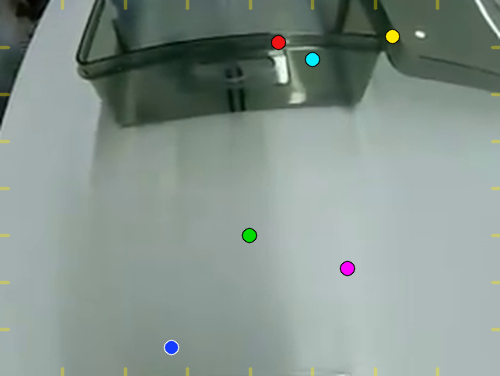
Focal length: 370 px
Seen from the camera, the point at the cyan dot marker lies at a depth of 0.13 m.
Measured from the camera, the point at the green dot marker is 0.14 m away.
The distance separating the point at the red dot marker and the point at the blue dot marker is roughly 0.12 m.
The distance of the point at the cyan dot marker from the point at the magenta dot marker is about 0.08 m.
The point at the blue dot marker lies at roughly 0.12 m from the camera.
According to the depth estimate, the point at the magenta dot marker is 0.13 m from the camera.
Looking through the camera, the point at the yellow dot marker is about 0.13 m away.
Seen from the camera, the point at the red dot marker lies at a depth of 0.12 m.
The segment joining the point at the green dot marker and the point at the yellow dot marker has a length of 0.10 m.
